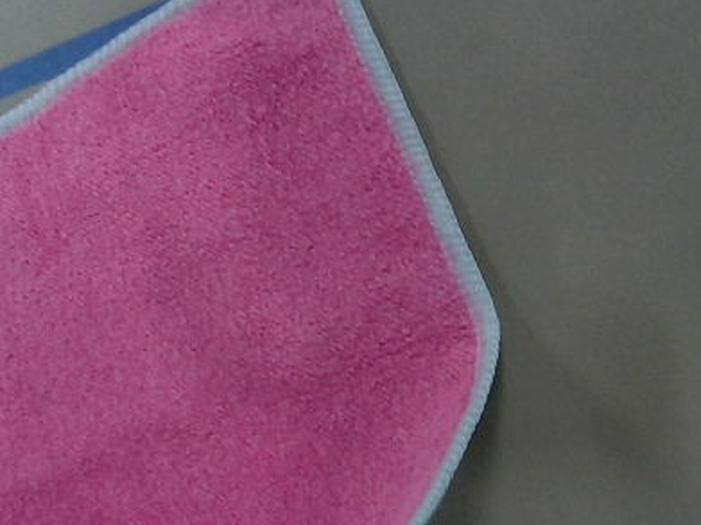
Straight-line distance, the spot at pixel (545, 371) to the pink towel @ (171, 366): 0.113 m.
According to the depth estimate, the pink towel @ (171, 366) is 0.254 m from the camera.
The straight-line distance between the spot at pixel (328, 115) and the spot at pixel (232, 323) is 0.068 m.
